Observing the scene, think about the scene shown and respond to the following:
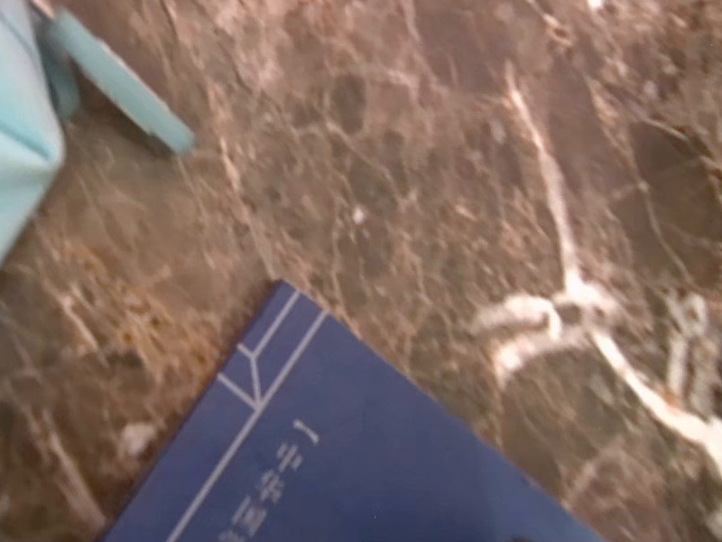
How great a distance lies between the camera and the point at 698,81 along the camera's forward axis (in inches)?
5.93

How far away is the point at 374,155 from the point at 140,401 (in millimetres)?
61

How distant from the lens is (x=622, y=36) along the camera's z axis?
142mm

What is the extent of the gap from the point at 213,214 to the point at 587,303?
8.1 centimetres

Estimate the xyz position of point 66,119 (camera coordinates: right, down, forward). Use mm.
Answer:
(-50, -24, 95)

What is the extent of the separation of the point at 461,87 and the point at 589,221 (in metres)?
0.039

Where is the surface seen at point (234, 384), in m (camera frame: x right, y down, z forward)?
(-0.023, 0.018, 0.105)

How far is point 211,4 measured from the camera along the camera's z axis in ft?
0.345

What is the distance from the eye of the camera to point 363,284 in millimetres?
118

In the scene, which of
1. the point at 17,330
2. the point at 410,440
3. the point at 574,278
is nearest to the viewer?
the point at 17,330

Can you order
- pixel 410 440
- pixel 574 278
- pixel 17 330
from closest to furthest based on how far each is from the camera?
pixel 17 330 → pixel 410 440 → pixel 574 278

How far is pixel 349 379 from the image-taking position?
0.111 m

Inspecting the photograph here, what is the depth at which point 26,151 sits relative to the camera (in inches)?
2.85

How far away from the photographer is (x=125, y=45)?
0.099m

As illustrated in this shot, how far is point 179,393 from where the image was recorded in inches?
4.10

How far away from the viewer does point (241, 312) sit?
0.108 meters

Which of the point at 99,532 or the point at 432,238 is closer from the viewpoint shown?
the point at 99,532

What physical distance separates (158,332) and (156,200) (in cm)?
2.2

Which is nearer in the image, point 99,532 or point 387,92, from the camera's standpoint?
point 99,532

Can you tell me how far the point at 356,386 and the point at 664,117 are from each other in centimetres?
9.2

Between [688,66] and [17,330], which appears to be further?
[688,66]

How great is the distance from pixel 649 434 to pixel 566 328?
0.029 metres

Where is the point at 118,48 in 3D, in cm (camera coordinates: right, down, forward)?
(-4.3, -3.7, 9.9)
